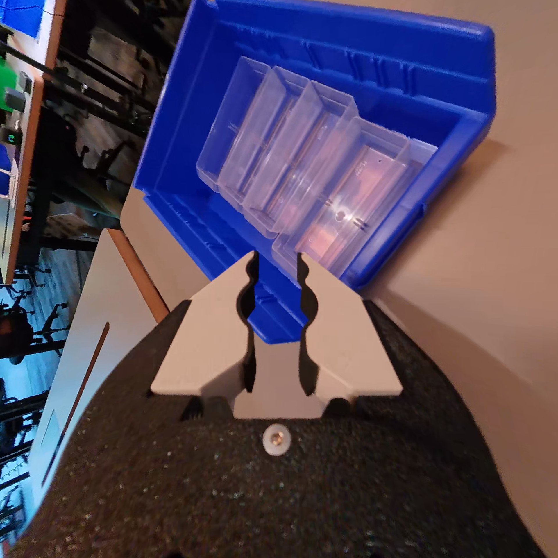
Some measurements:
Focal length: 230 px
Prompt: Which object, the surface at column 134, row 291 or the surface at column 473, row 62, has more distance to the camera?
Response: the surface at column 134, row 291

Prompt: The surface at column 212, row 414 and the surface at column 505, row 239: which of them is farther from the lens?
Response: the surface at column 505, row 239

Prompt: depth of the surface at column 539, row 114
Answer in m.
Response: 0.170 m

Prompt: i need the depth for the surface at column 506, row 462
Answer in m.
Response: 0.178 m

Prompt: Compute the depth of the surface at column 12, row 172 in camera coordinates. Answer in m.
Response: 1.243 m

